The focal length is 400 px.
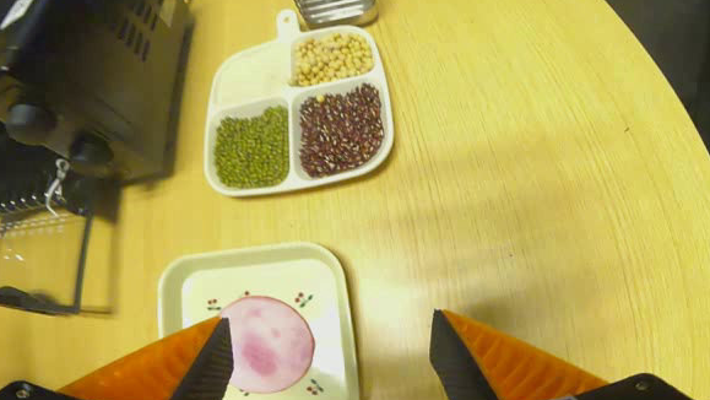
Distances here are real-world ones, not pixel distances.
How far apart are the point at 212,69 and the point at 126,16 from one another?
11.5cm

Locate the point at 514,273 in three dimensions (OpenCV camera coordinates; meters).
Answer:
(0.102, 0.054, 0.232)

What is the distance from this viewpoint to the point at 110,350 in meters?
0.283

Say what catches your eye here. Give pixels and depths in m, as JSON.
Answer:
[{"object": "oven", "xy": [76, 65], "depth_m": 0.209}, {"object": "cream square plate", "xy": [320, 268], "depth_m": 0.264}, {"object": "wooden table", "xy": [578, 174], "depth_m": 0.240}, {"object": "door", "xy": [32, 268], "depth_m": 0.333}]

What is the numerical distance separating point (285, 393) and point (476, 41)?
1.122 feet

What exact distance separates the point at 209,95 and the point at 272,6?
5.42 inches

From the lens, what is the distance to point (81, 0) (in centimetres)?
20.6

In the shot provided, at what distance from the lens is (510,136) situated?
10.30 inches

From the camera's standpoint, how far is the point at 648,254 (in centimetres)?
20.9

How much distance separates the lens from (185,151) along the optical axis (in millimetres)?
333

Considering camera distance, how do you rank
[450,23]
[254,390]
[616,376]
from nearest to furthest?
[616,376], [254,390], [450,23]

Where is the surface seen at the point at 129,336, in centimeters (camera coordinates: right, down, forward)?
(-19.2, 14.3, 28.4)

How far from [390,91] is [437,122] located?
50 mm

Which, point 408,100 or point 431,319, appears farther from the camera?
point 408,100

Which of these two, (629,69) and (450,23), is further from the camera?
(450,23)

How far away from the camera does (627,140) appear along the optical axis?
0.237m

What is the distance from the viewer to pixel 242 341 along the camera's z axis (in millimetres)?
255

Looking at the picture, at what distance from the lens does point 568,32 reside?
0.906 ft
